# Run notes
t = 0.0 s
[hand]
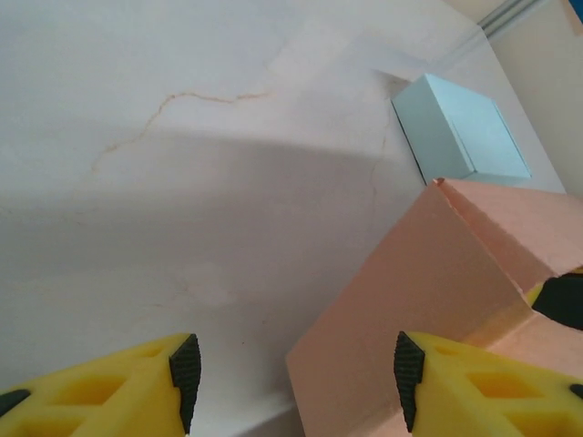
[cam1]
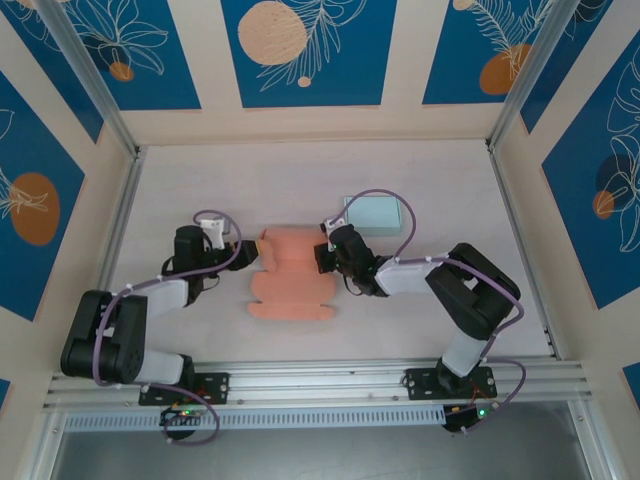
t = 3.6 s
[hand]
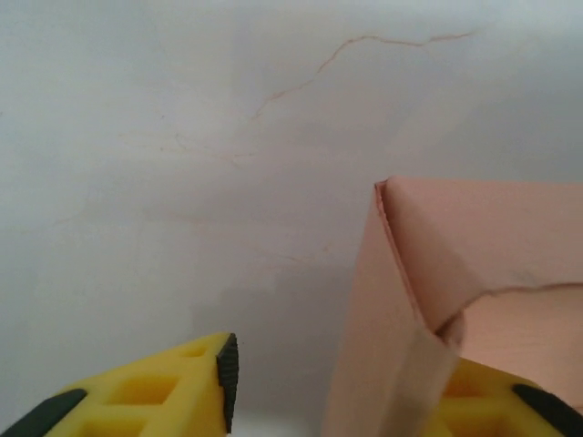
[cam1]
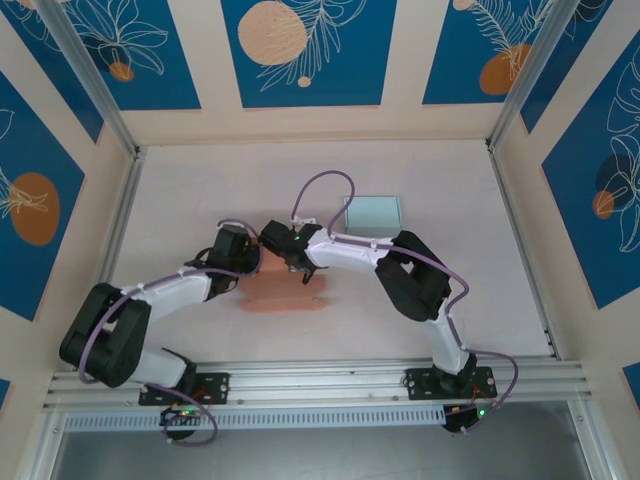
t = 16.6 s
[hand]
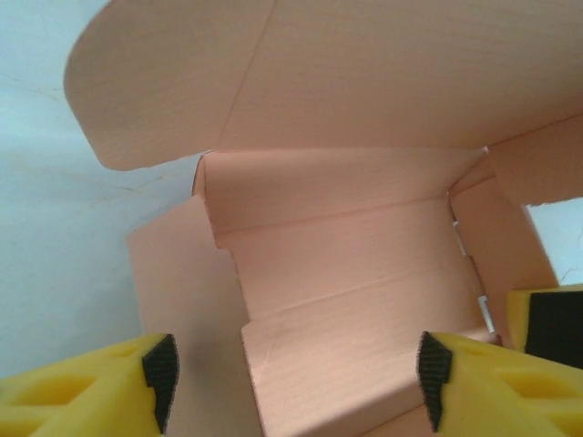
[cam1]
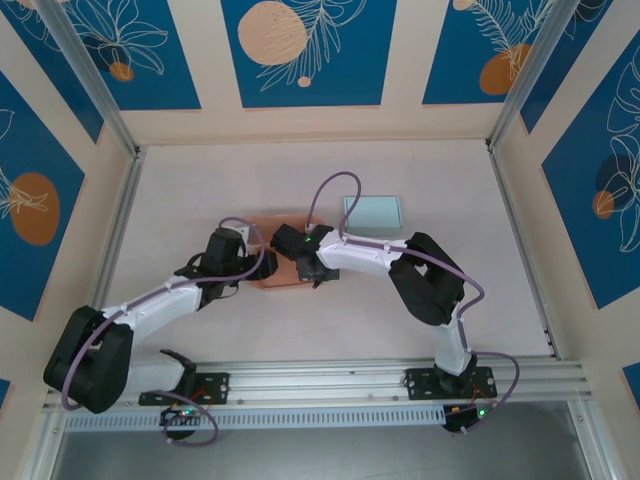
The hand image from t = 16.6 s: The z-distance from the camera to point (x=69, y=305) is 13.0 cm.
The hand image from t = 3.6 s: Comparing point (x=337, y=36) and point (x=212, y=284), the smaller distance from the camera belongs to point (x=212, y=284).
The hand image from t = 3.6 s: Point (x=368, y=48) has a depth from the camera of 17.4 cm.
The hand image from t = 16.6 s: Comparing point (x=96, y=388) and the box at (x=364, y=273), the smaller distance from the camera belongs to point (x=96, y=388).
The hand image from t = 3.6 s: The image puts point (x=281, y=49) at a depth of 16.6 cm.
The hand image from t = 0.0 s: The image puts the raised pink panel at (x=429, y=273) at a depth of 10.1 cm.
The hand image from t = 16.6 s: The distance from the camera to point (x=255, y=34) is 6.8 cm.
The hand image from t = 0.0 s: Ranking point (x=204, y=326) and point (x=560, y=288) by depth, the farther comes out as point (x=560, y=288).
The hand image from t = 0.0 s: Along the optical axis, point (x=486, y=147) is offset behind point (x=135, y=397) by 27.3 cm.
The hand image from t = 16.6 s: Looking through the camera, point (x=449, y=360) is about 7.7 cm away.
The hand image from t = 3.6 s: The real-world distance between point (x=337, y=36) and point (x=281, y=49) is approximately 3.0 cm.
